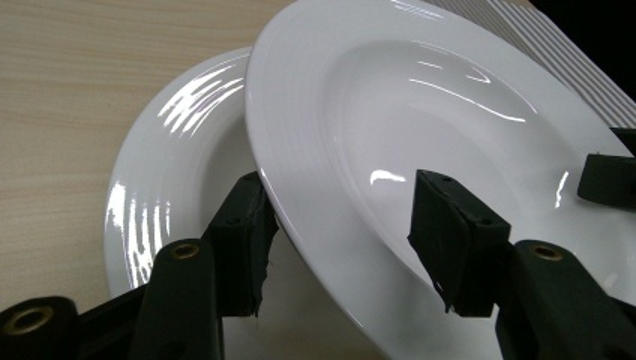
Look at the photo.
### Would you say the spot at (293, 272) lies more than 7 centimeters from where the camera is?
A: No
B: Yes
B

### The spot at (93, 323) is less than 11 centimeters from camera, true?
A: No
B: Yes
B

### Which one is more in the foreground, the spot at (81, 104) or the spot at (128, 56)?
A: the spot at (81, 104)
B: the spot at (128, 56)
A

### For the log: distance between the spot at (492, 222) and the spot at (81, 104)?
A: 20.1 centimeters
B: 14.2 centimeters
A

### Hey, which is nearer the camera, the spot at (126, 89) or the spot at (329, 248)?
A: the spot at (126, 89)
B: the spot at (329, 248)
B

### How far away from the viewer does the spot at (492, 222) sit?
A: 13.4 centimeters
B: 7.2 centimeters
C: 25.0 centimeters
D: 46.8 centimeters
B

